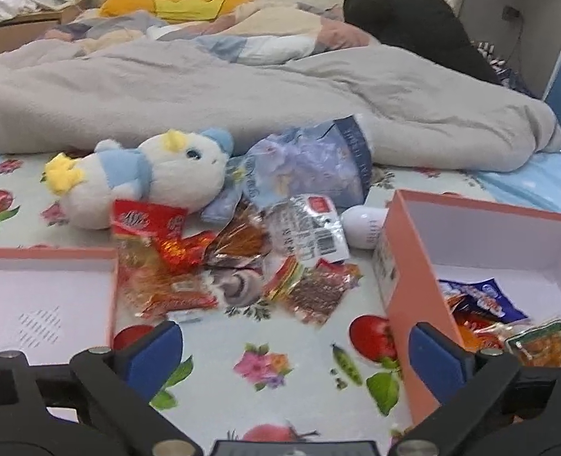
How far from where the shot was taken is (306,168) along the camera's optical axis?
1.854 feet

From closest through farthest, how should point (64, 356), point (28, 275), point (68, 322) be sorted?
point (64, 356) → point (68, 322) → point (28, 275)

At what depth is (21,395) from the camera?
6.8cm

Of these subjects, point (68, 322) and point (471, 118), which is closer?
point (68, 322)

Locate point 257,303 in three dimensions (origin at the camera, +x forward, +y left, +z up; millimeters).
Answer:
(462, 26, -85)

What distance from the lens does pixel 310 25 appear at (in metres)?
1.069

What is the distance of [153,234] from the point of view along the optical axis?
19.16 inches

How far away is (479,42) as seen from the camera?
6.332 feet

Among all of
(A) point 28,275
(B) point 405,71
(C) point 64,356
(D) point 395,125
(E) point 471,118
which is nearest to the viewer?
(C) point 64,356

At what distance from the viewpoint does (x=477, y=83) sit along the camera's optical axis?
958 mm

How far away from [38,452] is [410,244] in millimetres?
413

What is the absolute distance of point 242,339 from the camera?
421mm

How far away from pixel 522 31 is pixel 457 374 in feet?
7.845

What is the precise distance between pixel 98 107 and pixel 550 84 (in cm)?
202.9

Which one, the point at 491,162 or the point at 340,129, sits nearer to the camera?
the point at 340,129

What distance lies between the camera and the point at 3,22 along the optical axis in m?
1.279

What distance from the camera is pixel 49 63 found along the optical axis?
26.16 inches

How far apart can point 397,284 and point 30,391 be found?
1.384ft

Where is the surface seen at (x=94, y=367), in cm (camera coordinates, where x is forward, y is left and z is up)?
(8.1, 4.2, -3.1)

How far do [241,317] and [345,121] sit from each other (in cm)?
31.5

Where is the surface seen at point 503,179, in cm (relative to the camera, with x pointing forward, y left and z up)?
(78.6, -47.3, 10.5)

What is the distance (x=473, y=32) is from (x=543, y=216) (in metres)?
1.864

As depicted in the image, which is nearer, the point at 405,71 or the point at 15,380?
the point at 15,380
